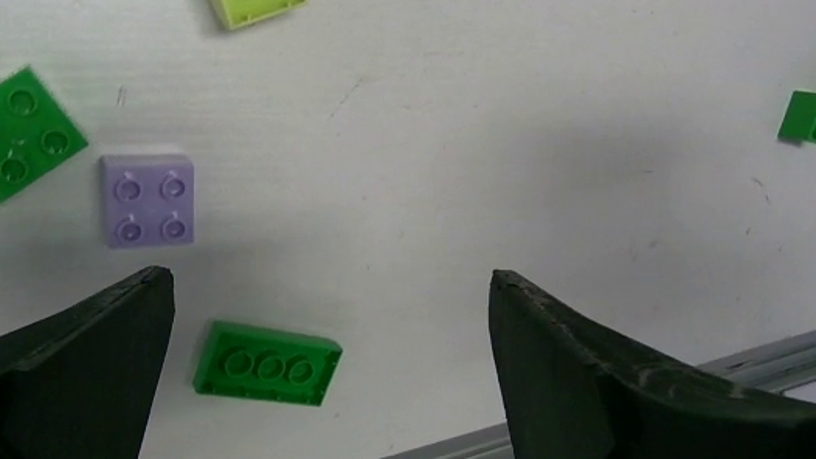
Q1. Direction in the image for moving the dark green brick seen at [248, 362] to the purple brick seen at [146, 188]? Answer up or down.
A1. up

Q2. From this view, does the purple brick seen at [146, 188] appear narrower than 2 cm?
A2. no

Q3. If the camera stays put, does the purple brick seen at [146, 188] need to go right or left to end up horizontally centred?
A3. right

